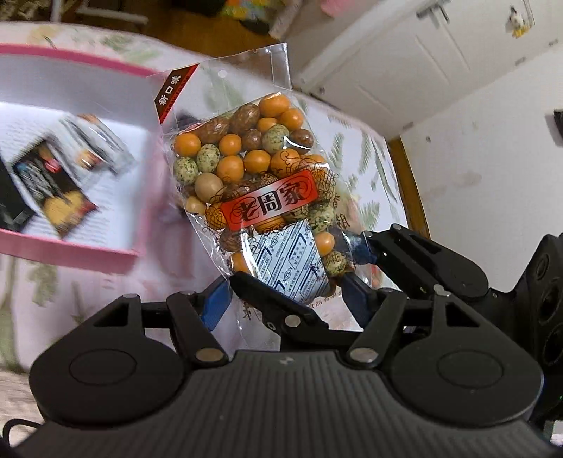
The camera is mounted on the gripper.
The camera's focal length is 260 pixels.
Any coated-peanut bag in view?
Answer: Yep
